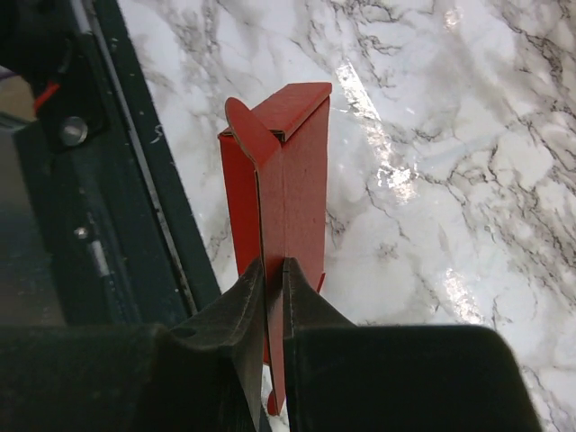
Operator: Tell me: the box at (290, 172) or pixel (130, 60), which is nearer the camera?
Robot: box at (290, 172)
Operator: Tell me: pixel (439, 105) or pixel (277, 261), which is nearer the camera?
Robot: pixel (277, 261)
Operator: Tell me: pixel (103, 46) or pixel (225, 152), which is nearer the camera?
Robot: pixel (225, 152)
Operator: Tell me: pixel (186, 237) or pixel (399, 225), which is nearer the camera?
Robot: pixel (399, 225)
Operator: Estimate the real-world distance between the box at (290, 172) and pixel (439, 105). I need it in m. Just the number.
Robot: 0.193
Operator: Pixel (225, 152) is how far from pixel (103, 46)? I need it in m. Just the number.
Robot: 0.327
